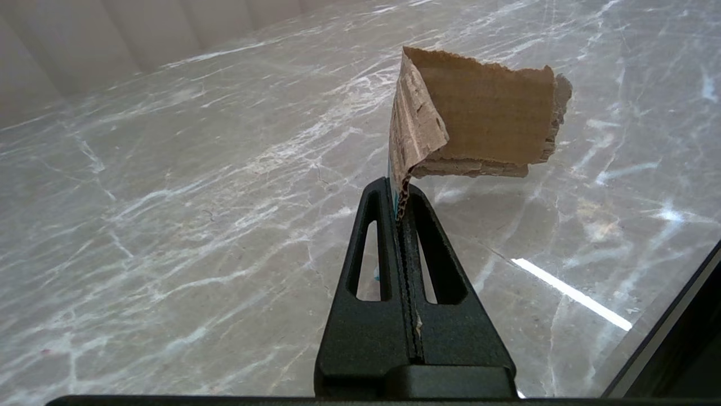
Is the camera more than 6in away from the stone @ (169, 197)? yes
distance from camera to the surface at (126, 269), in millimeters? It's 184mm away.
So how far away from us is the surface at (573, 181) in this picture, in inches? The depth is 6.5in.
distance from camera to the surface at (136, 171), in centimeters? Looks like 25.1cm.
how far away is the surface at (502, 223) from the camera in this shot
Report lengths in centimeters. I'd estimate 15.6cm.
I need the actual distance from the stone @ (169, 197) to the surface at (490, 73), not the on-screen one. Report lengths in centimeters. It comes to 19.6cm.
